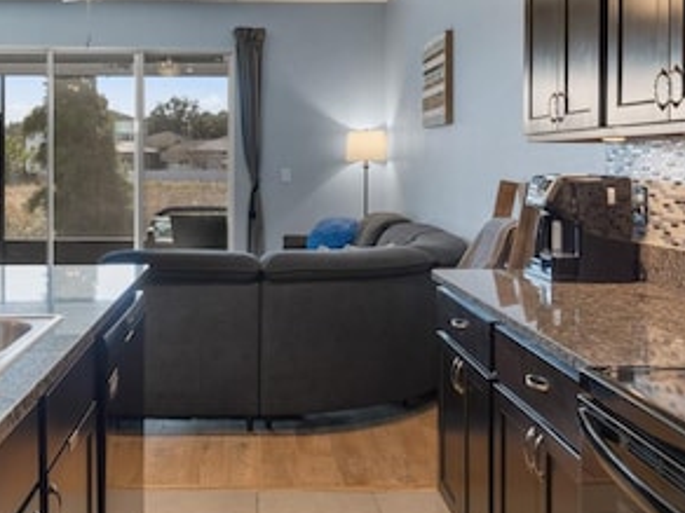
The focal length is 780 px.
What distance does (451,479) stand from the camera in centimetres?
271

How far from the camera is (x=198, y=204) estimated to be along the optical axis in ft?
23.5

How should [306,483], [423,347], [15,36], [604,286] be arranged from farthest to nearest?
[15,36], [423,347], [306,483], [604,286]

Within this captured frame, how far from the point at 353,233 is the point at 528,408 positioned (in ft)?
14.2

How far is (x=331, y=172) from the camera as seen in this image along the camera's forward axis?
7205mm

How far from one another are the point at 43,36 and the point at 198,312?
4.20 m

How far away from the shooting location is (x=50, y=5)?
6.54 metres

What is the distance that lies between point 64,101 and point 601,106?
228 inches

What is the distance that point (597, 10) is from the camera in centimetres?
216

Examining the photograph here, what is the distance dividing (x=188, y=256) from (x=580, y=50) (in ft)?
6.69

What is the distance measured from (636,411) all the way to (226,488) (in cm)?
222

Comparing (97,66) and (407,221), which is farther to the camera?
(97,66)

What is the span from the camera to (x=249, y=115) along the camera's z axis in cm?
694

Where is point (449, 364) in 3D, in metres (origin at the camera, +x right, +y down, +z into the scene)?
(0.33, 0.33, 2.62)

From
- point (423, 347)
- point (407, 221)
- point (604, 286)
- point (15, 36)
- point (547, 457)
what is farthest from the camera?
point (15, 36)

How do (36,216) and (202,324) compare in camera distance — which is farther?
(36,216)

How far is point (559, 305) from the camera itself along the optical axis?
2.12 metres

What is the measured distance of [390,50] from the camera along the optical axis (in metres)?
6.74

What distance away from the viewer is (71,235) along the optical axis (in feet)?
23.0

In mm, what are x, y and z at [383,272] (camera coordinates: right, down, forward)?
(183, 63, 3836)

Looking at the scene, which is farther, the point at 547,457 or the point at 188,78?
the point at 188,78

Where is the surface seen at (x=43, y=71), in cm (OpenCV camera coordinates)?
(-274, -169, 675)

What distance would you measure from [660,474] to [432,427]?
2.74 metres
